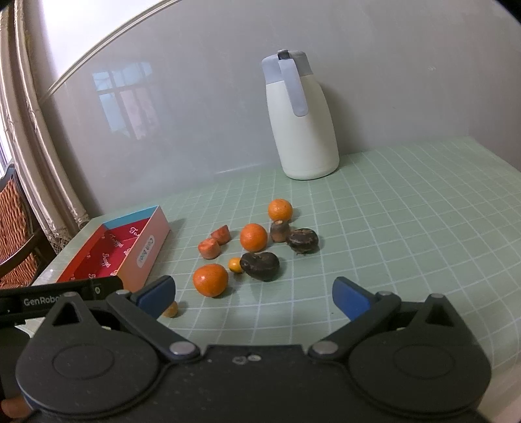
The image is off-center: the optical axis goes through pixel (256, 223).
**Determine the 3D coordinates of the white bottle in the camera frame, defined as x right, y down, z forward, and express them in cm.**
(7.0, -19.0, 36.2)

